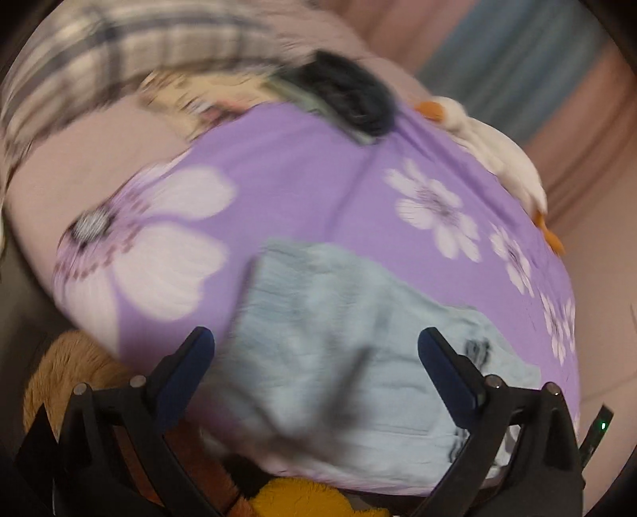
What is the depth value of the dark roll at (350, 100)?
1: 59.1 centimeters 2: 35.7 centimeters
2
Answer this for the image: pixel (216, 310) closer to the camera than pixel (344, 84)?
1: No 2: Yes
2
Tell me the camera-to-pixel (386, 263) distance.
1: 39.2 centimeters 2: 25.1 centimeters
2
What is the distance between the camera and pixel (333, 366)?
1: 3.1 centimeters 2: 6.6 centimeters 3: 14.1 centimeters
3
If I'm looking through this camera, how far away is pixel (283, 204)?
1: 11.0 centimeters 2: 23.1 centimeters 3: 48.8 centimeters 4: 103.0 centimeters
2
